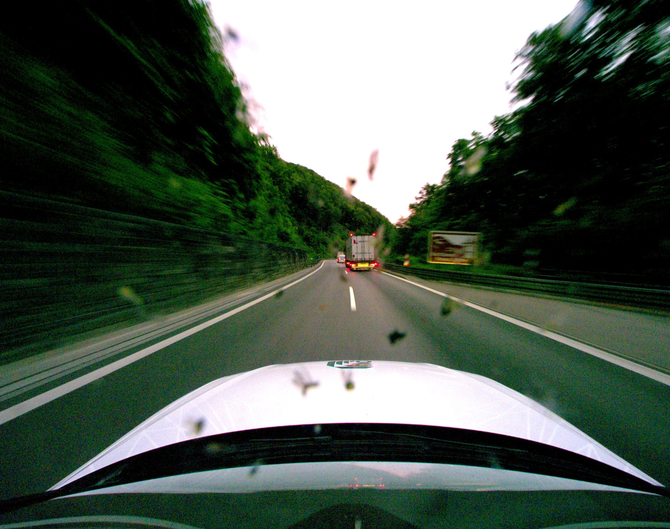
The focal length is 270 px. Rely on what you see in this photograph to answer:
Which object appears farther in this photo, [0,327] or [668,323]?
[668,323]

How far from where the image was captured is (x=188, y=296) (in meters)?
8.66

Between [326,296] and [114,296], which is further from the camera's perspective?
[326,296]

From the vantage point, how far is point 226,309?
29.4 ft

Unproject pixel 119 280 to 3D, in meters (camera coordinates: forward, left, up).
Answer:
(6.21, 4.70, -0.34)

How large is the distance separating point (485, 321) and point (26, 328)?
842cm

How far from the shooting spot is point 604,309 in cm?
910

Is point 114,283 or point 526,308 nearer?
point 114,283

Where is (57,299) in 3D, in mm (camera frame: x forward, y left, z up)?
(4890, 4726, -585)

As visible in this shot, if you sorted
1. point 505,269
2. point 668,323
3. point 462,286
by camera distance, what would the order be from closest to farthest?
point 668,323
point 462,286
point 505,269

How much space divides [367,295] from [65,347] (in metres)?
8.55

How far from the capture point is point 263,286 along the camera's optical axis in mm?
15257

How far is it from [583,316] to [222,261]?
12.1m

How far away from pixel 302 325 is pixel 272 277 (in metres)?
12.4

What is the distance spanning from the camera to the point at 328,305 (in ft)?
29.4

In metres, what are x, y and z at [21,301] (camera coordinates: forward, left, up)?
(4.39, 4.77, -0.55)

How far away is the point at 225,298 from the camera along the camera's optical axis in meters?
10.9

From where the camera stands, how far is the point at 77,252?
5301mm

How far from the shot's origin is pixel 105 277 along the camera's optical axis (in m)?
5.83

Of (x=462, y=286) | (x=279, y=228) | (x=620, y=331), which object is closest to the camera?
(x=620, y=331)

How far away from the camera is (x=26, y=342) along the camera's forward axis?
14.7ft

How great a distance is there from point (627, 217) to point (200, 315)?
19328 millimetres

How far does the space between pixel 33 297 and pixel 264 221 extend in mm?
24356
